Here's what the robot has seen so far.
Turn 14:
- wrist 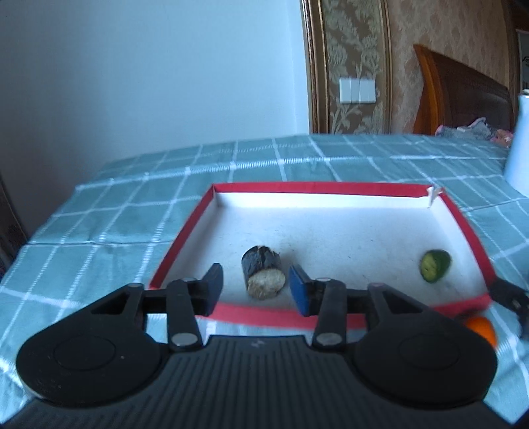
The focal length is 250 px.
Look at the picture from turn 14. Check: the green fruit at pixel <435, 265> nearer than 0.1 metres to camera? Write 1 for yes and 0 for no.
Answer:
0
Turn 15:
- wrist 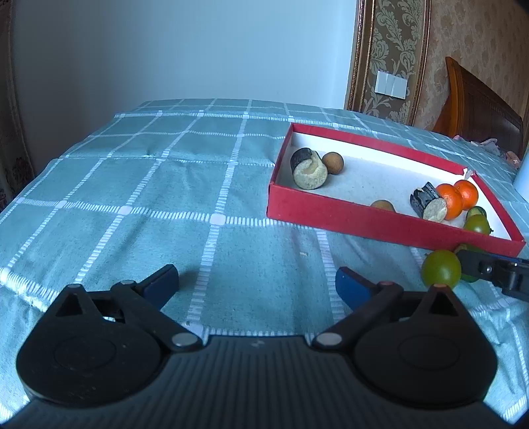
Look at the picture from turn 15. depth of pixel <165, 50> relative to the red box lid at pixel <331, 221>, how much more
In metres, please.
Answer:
0.430
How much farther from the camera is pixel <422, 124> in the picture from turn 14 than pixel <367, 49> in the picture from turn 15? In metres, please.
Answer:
0.280
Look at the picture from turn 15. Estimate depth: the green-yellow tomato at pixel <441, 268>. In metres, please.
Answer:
0.139
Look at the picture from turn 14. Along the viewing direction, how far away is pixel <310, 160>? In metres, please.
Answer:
0.467
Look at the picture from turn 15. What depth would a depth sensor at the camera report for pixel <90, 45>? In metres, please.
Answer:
0.525
